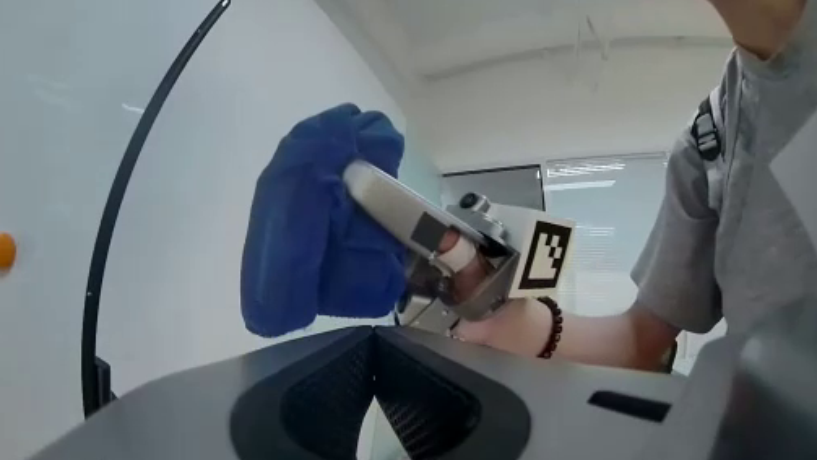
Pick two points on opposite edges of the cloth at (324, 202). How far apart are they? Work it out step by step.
True size ≈ 13.6 cm
Edges: (324, 111), (324, 314)
Size in the image = 314 - 111 = 203 px
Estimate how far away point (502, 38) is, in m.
1.900
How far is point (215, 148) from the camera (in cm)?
63.5
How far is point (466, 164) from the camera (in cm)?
222.6
